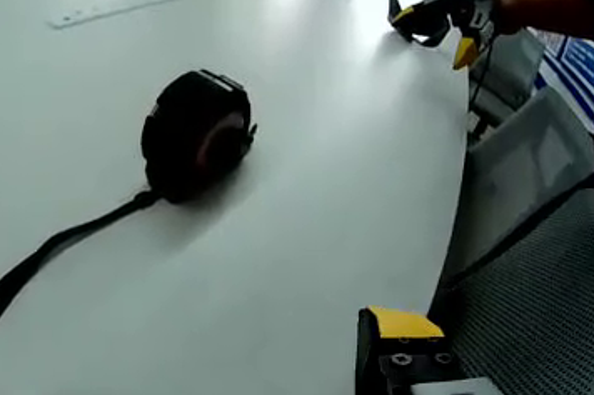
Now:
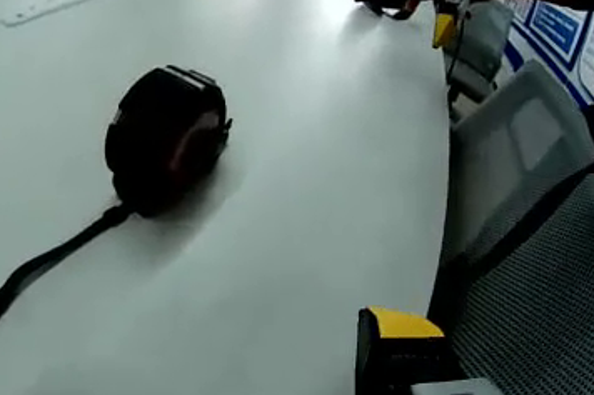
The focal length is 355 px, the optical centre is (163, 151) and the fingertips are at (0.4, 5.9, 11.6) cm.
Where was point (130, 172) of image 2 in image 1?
[161, 161]
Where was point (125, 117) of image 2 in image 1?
[161, 111]
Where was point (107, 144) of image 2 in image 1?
[144, 133]
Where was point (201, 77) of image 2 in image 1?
[230, 81]
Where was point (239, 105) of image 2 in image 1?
[266, 118]
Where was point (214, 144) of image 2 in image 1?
[238, 144]
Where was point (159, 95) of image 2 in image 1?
[191, 94]
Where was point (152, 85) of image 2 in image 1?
[186, 85]
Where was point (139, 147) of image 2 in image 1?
[170, 139]
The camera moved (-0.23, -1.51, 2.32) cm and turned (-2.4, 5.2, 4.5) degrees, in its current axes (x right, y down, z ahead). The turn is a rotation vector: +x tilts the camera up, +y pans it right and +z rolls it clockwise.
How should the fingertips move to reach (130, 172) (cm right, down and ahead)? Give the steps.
Match in image 1: (161, 161)
Lens distortion: small
Without the rotation = (161, 161) rotated by (2.4, -5.2, -4.5) degrees = (129, 148)
Disparity in y = 148 - 172 = -24 px
Pixels from centre = 148 - 151 = -3 px
Depth = (focal length × move down - pixels from centre × move ahead) / disparity = (355 × (-1.51) - (-3) × 2.32) / (-24) = (-536.05 - (-6.96)) / (-24) = -529.09 / (-24) = 22.0 cm
Right of the camera = (x - centre x) × depth / focal length = (130 - 163) × 22.0 / 355 = -2.0 cm
Down from the camera = (y - centre y) × depth / focal length = (172 - 151) × 22.0 / 355 = 1.3 cm
Offset = (right, down, depth) - fingertips = (-2.0, 1.3, 22.0) - (0.4, 5.9, 11.6) = (-2.4, -4.6, 10.4) cm
Would the fingertips close on that exact spot? no
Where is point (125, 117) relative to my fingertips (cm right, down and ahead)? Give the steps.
Match in image 1: (161, 111)
Lens distortion: small
Without the rotation = (161, 111) rotated by (2.4, -5.2, -4.5) degrees = (125, 97)
Disparity in y = 97 - 117 = -20 px
Pixels from centre = 97 - 151 = -54 px
Depth = (focal length × move down - pixels from centre × move ahead) / disparity = (355 × (-1.51) - (-54) × 2.32) / (-20) = (-536.05 - (-125.28)) / (-20) = -410.77 / (-20) = 20.5 cm
Right of the camera = (x - centre x) × depth / focal length = (125 - 163) × 20.5 / 355 = -2.2 cm
Down from the camera = (y - centre y) × depth / focal length = (117 - 151) × 20.5 / 355 = -2.0 cm
Offset = (right, down, depth) - fingertips = (-2.2, -2.0, 20.5) - (0.4, 5.9, 11.6) = (-2.6, -7.9, 8.9) cm
Would the fingertips close on that exact spot? no
